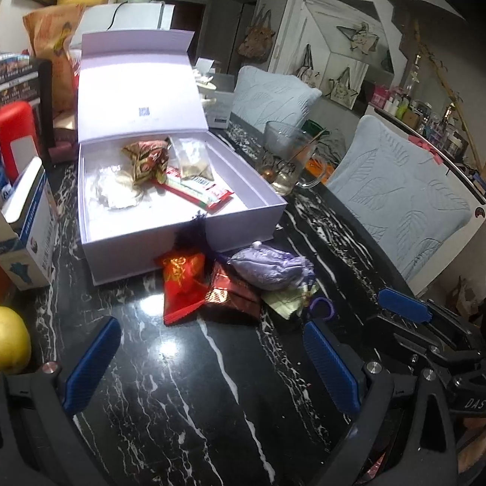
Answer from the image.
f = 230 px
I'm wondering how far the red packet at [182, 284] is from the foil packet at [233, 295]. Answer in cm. That's roughly 4.7 cm.
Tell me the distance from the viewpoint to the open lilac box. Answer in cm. About 32.3 cm.
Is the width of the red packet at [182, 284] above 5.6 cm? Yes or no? no
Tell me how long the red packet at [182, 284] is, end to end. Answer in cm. It's about 6.1 cm long.
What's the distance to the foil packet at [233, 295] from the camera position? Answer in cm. 20.1 cm, roughly.
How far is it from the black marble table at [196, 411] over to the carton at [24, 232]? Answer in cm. Looks like 20.8 cm.
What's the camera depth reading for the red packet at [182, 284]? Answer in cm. About 19.6 cm.
